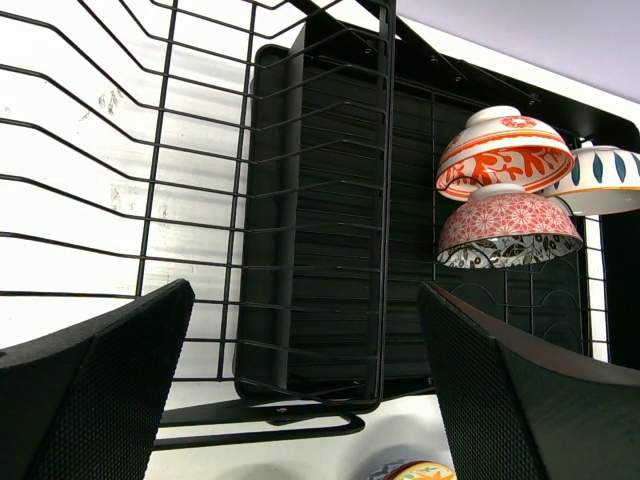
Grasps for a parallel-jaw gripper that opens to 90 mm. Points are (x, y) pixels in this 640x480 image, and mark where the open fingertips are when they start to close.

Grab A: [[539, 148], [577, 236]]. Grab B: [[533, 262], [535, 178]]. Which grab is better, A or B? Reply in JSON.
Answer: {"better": "B", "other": "misses"}

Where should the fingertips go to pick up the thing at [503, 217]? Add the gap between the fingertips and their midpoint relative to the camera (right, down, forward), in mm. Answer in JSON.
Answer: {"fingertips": [[520, 266], [533, 174]], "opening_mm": 80, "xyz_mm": [172, -19, 320]}

